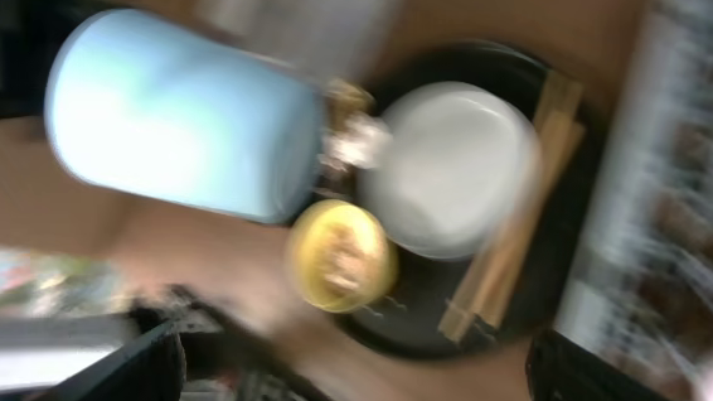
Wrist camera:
the spot at (423, 153) or the spot at (690, 51) in front: the spot at (690, 51)
the spot at (103, 385) or the spot at (242, 313) in front: the spot at (103, 385)
the spot at (134, 329) depth estimate: 0.451 m
point-to-point distance the spot at (103, 385)–the spot at (423, 153): 0.450 m
the spot at (484, 327) z distance from camera: 0.397 m
